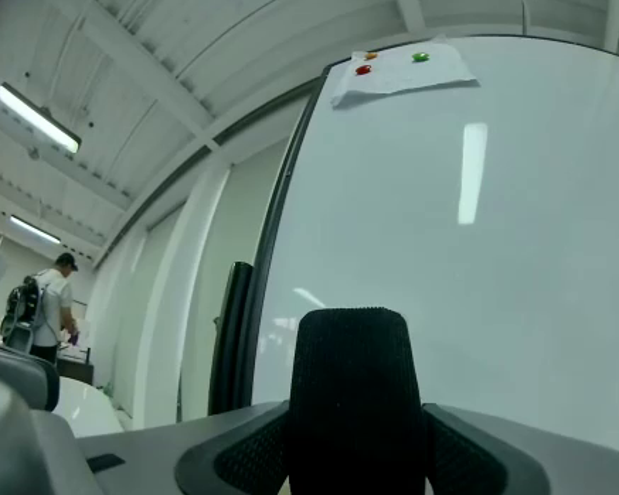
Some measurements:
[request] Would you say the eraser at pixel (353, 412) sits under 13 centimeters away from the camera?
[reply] yes
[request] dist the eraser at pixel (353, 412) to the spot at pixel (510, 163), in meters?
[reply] approximately 0.198 meters
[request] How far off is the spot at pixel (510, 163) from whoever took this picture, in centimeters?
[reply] approximately 11.8 centimeters
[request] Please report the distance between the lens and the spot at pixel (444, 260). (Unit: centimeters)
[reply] approximately 11.1 centimeters
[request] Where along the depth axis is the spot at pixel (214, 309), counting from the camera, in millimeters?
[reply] approximately 1155 millimeters
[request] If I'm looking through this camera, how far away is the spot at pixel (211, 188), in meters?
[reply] approximately 1.698 meters
